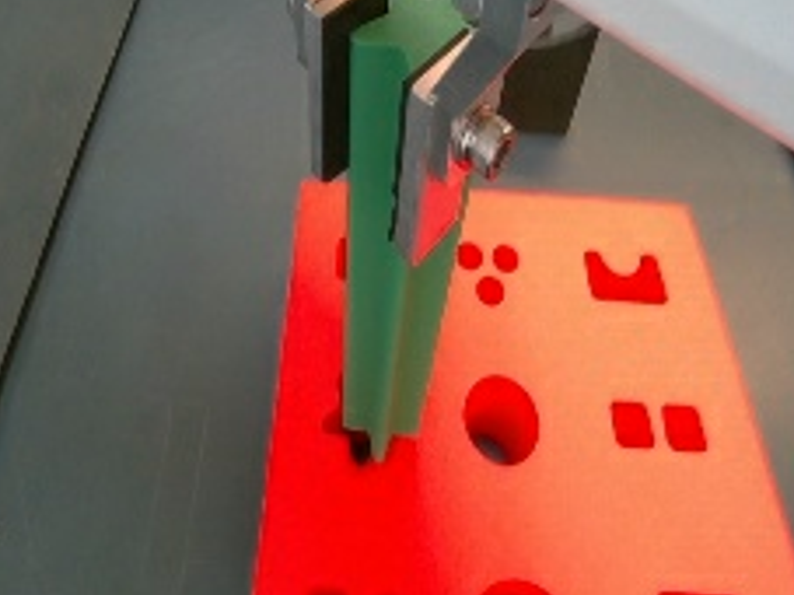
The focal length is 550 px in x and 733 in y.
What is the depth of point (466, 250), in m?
0.311
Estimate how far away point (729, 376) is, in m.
0.271
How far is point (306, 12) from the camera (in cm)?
12.6
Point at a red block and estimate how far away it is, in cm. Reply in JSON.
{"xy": [582, 533], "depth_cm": 23.6}
